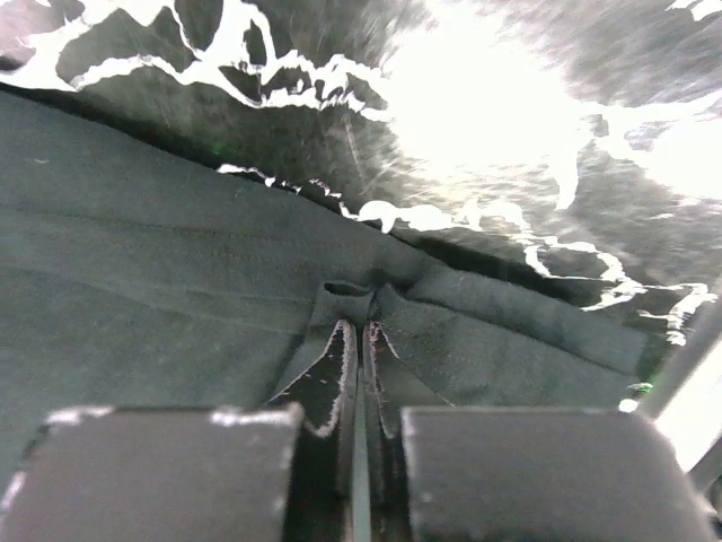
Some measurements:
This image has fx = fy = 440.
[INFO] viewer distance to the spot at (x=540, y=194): 6 in
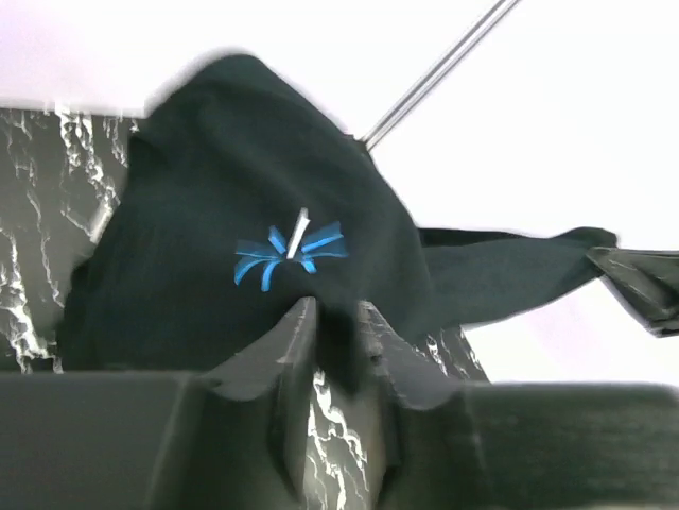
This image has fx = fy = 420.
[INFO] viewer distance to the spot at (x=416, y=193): 38 in
